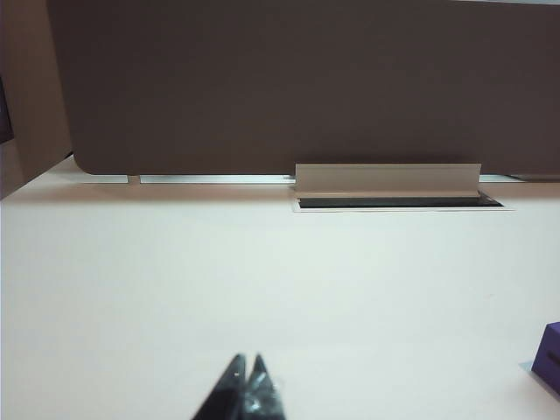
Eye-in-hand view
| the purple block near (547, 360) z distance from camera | 33.4 cm |
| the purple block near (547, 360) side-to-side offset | Right 22.6 cm |
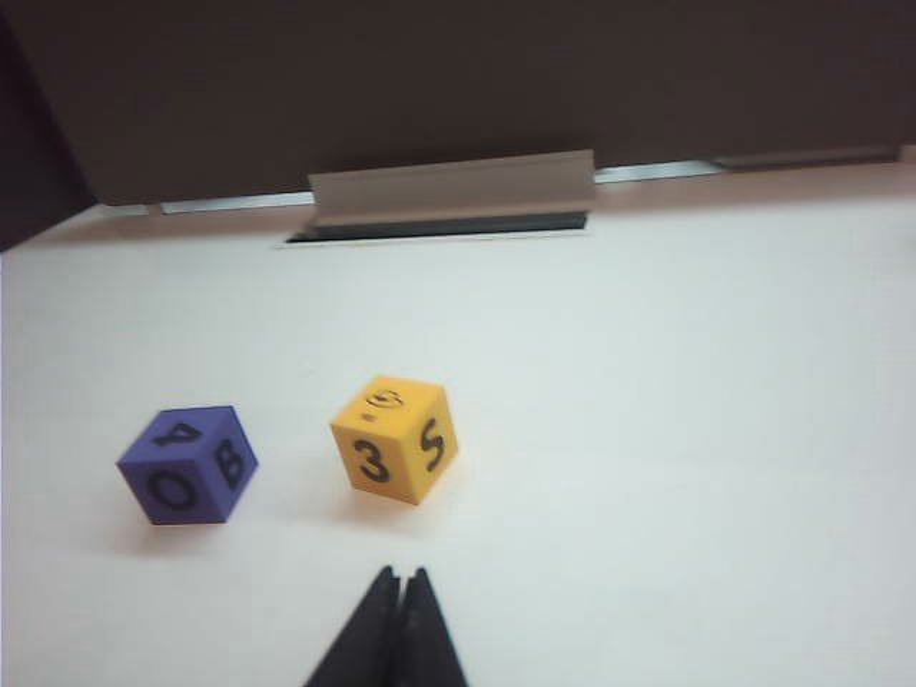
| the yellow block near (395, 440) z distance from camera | 35.2 cm |
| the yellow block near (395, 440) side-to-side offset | Left 3.4 cm |
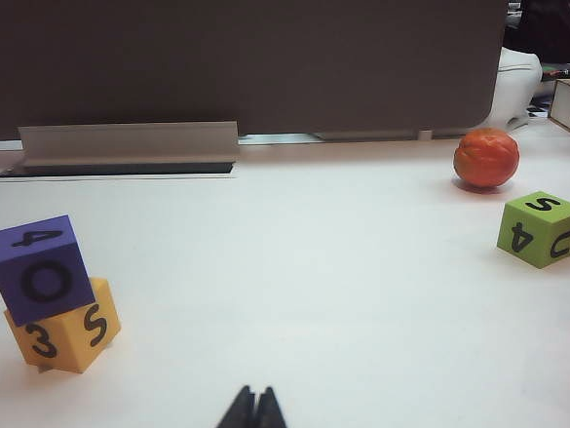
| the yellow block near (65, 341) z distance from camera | 31.2 cm |
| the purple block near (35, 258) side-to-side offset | Left 16.4 cm |
